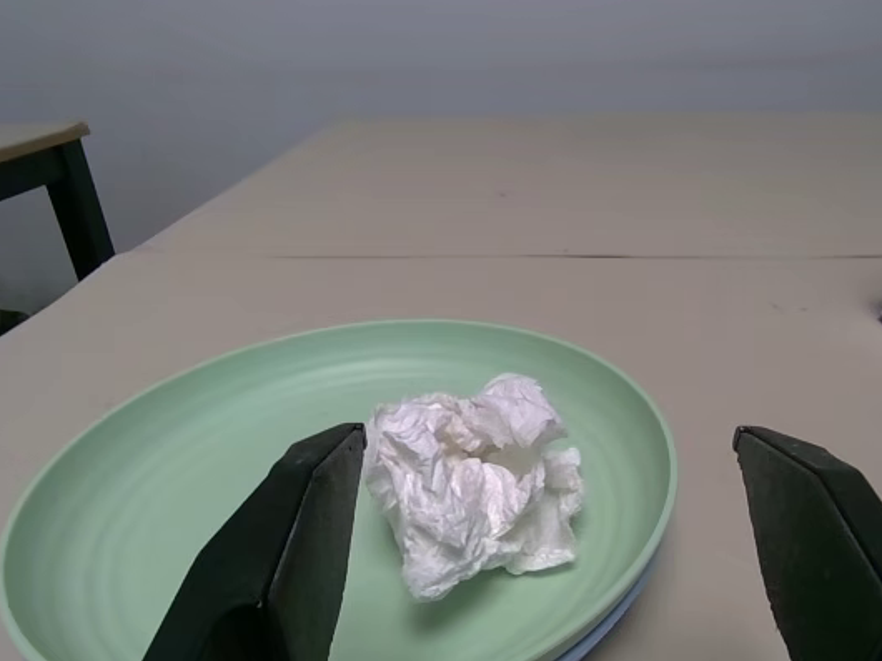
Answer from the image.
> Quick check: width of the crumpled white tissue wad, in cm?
4.5
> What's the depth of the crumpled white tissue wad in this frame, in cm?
15.4
